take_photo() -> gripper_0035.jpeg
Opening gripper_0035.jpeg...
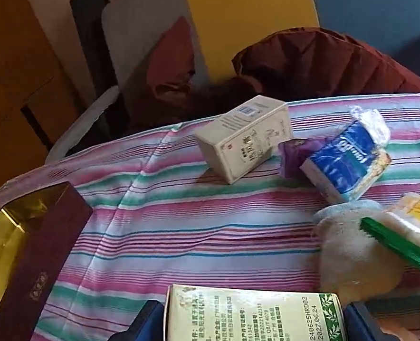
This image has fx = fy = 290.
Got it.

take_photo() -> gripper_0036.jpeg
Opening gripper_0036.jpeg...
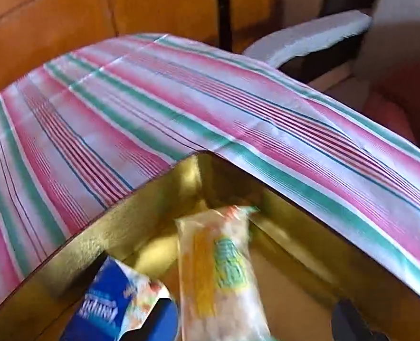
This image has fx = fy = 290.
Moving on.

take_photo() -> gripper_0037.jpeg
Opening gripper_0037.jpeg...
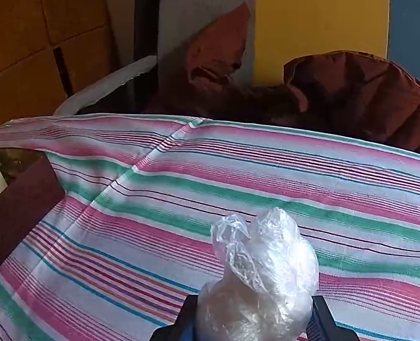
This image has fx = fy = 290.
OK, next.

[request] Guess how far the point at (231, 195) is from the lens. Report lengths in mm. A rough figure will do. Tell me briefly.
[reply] Roughly 254 millimetres from the viewpoint.
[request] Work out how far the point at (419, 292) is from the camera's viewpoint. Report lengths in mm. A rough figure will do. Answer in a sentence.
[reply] I'd say 145 millimetres.
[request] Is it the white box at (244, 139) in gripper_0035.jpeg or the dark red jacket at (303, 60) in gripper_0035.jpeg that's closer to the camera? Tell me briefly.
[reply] Going with the white box.
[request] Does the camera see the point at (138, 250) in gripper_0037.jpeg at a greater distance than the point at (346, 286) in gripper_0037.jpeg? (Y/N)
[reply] Y
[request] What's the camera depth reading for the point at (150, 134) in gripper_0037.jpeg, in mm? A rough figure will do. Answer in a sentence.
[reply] I'd estimate 381 millimetres.
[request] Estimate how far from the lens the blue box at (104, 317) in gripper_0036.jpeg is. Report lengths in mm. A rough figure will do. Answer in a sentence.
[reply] That's 154 millimetres.
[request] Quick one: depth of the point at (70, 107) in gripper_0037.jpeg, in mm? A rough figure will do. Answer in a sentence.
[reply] I'd estimate 750 millimetres.
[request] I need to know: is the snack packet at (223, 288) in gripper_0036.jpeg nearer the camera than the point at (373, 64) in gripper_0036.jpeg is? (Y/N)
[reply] Y
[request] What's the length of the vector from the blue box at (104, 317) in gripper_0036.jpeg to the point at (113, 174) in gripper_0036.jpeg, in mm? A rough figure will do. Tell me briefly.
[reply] Close to 156 millimetres.
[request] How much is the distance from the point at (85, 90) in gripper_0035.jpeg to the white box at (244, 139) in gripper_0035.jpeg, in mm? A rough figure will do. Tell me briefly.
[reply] roughly 1462 millimetres
